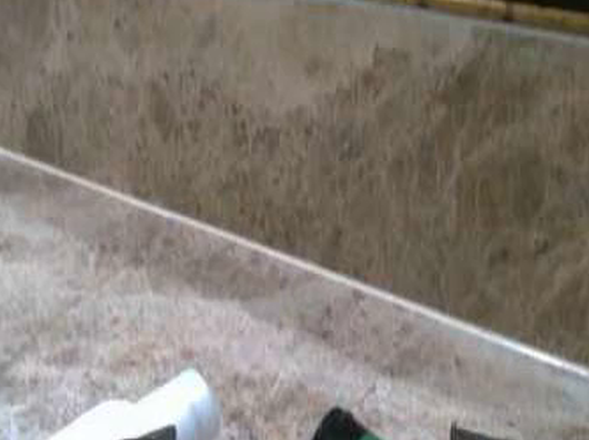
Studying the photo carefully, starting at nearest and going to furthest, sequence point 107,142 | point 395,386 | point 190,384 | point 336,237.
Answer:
point 190,384 → point 395,386 → point 336,237 → point 107,142

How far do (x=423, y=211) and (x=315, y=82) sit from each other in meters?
0.078

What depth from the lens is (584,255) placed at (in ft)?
0.907

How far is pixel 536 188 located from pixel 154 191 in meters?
0.247

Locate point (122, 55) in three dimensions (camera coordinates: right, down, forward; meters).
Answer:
(-0.112, -0.080, 0.377)

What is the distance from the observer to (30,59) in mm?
421

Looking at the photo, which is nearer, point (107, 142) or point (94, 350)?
point (94, 350)

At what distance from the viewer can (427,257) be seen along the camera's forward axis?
31.7 centimetres

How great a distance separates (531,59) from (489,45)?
19 millimetres

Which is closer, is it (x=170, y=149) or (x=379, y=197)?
(x=379, y=197)

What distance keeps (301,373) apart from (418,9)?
5.76 inches

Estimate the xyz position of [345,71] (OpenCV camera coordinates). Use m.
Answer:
(0.027, -0.058, 0.307)

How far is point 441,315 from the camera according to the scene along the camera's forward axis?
322mm

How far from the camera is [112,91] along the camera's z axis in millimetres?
392

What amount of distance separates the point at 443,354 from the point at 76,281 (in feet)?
0.712

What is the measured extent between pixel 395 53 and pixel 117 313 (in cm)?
18.7

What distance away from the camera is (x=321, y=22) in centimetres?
30.4

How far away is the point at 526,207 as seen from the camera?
28.3 cm

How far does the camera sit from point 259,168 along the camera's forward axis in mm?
352

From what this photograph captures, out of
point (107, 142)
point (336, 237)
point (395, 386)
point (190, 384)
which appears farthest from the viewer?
point (107, 142)

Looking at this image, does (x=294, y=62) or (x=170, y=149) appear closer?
(x=294, y=62)

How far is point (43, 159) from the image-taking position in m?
0.450

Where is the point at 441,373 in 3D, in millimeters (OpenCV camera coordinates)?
(75, 60, 293)
